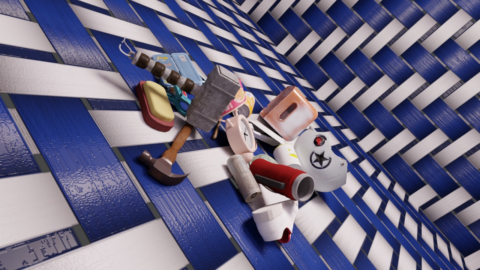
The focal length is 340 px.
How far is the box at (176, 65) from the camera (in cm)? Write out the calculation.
Edge pixels: (152, 55), (202, 84)
Physical span across the line of sight ≈ 18.6 cm
Apparent span = √((202 − 152)² + (84 − 55)²) = 58 px
Distance = focal length × physical span / apparent span = 340 × 18.6 / 58 = 109.0 cm
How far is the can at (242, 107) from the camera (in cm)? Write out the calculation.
Edge pixels: (248, 91), (241, 114)
Physical span across the line of sight ≈ 9.5 cm
Apparent span = √((248 − 241)² + (114 − 91)²) = 24 px
Distance = focal length × physical span / apparent span = 340 × 9.5 / 24 = 134.6 cm
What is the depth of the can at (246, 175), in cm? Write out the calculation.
Edge pixels: (232, 155), (254, 200)
Physical span across the line of sight ≈ 14.3 cm
Apparent span = √((254 − 232)² + (200 − 155)²) = 50 px
Distance = focal length × physical span / apparent span = 340 × 14.3 / 50 = 97.2 cm
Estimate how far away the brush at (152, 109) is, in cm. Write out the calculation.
Edge pixels: (149, 80), (163, 132)
Physical span across the line of sight ≈ 14.6 cm
Apparent span = √((163 − 149)² + (132 − 80)²) = 54 px
Distance = focal length × physical span / apparent span = 340 × 14.6 / 54 = 91.9 cm
